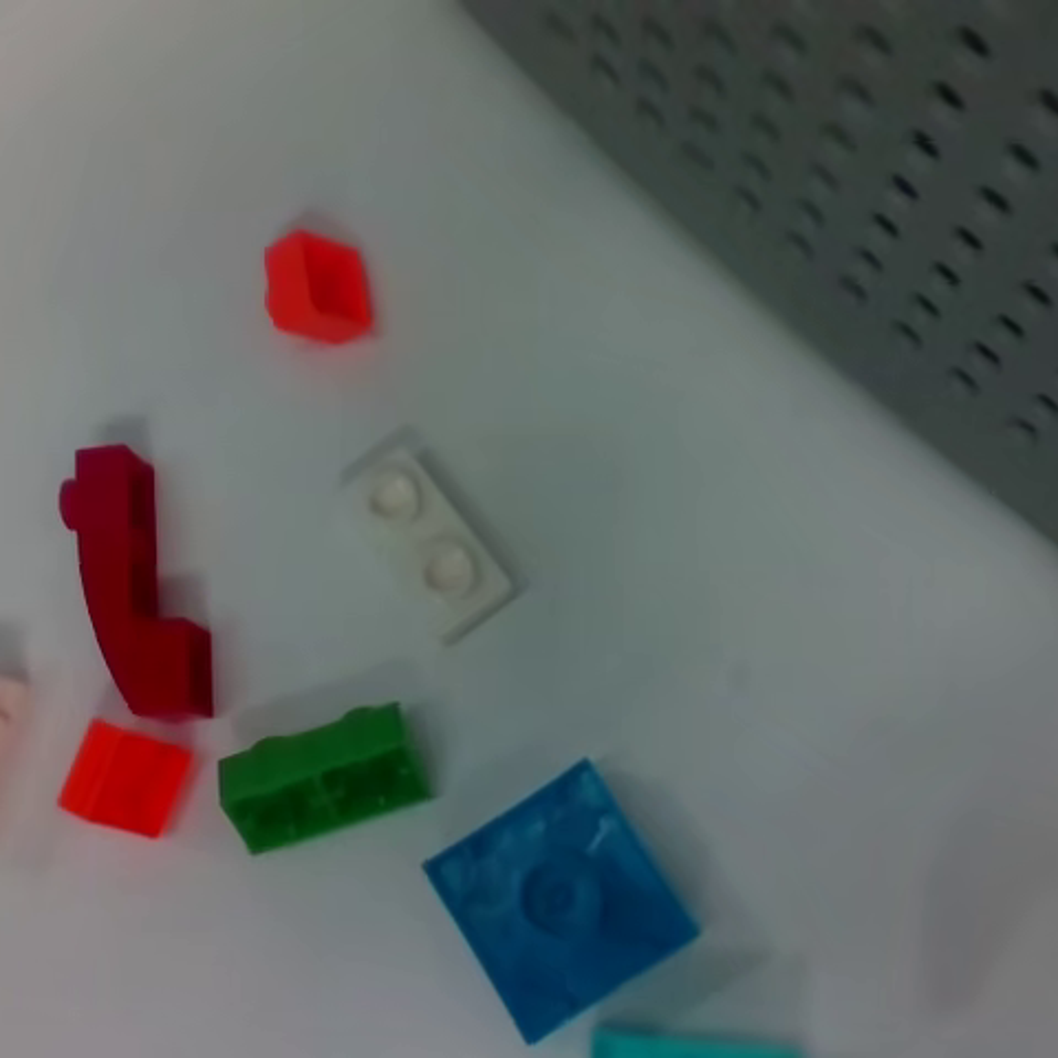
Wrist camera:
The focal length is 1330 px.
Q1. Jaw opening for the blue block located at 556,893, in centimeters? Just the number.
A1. 3.1

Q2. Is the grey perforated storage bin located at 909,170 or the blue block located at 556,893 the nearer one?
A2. grey perforated storage bin

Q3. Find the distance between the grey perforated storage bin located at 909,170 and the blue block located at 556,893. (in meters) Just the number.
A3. 0.118

